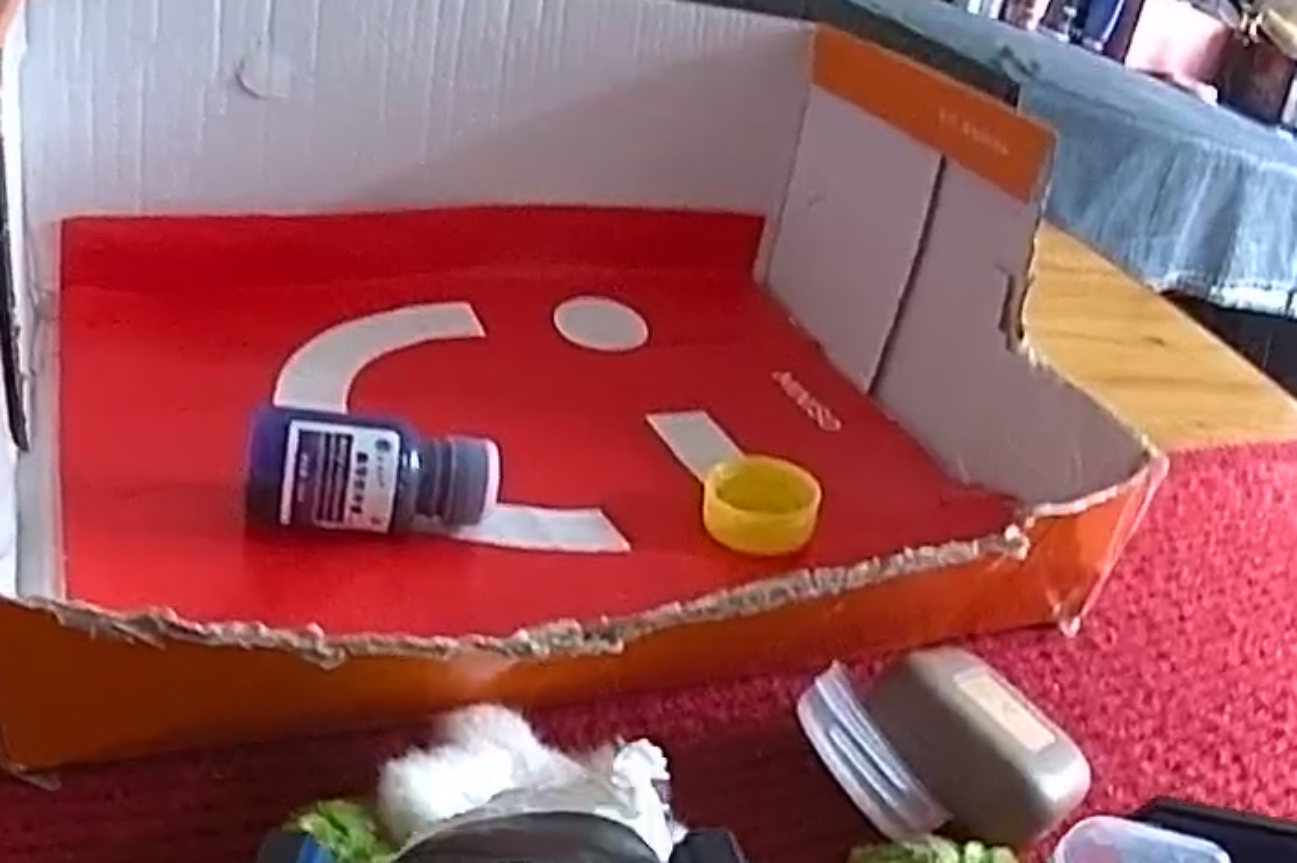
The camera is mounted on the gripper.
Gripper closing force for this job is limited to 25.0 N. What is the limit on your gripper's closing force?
25.0 N

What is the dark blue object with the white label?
A small bottle

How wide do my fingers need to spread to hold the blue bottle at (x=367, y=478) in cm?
Approximately 2.7 centimetres.

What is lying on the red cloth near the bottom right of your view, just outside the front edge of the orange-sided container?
It is a brownish-grey container with a clear, ridged piece at one end.

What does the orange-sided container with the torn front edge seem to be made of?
It seems to be made of cardboard.

